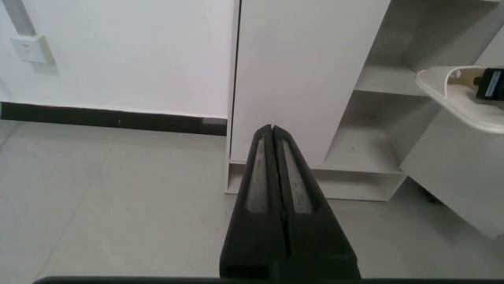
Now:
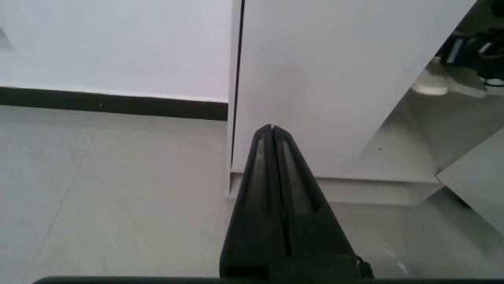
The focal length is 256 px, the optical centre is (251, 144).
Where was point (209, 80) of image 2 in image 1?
[212, 99]
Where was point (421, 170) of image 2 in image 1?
[385, 163]
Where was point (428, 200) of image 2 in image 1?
[399, 195]
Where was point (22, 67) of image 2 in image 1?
[60, 89]
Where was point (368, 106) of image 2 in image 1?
[330, 99]
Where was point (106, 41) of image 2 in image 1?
[132, 67]
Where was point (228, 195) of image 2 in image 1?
[227, 190]
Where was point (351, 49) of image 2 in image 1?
[311, 55]
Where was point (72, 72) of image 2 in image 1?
[100, 92]
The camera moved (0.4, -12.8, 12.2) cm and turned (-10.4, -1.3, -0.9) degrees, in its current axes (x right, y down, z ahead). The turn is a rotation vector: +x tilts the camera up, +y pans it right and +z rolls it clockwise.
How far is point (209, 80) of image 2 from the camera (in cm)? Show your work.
Match in image 1: (212, 99)
Lens distortion: small
Without the rotation = (212, 99) rotated by (10.4, 1.3, 0.9) degrees = (217, 49)
Disparity in y = 49 - 80 = -31 px
Pixels from centre = 49 - 144 = -95 px
Depth = (focal length × move down - pixels from centre × move ahead) / disparity = (256 × (-12.8) - (-95) × 12.2) / (-31) = (-3276.8 - (-1159)) / (-31) = -2117.8 / (-31) = 68.3 cm
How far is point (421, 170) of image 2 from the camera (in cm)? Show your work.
Match in image 1: (385, 163)
Lens distortion: small
Without the rotation = (385, 163) rotated by (10.4, 1.3, 0.9) degrees = (393, 119)
Disparity in y = 119 - 170 = -51 px
Pixels from centre = 119 - 144 = -25 px
Depth = (focal length × move down - pixels from centre × move ahead) / disparity = (256 × (-12.8) - (-25) × 12.2) / (-51) = (-3276.8 - (-305)) / (-51) = -2971.8 / (-51) = 58.3 cm
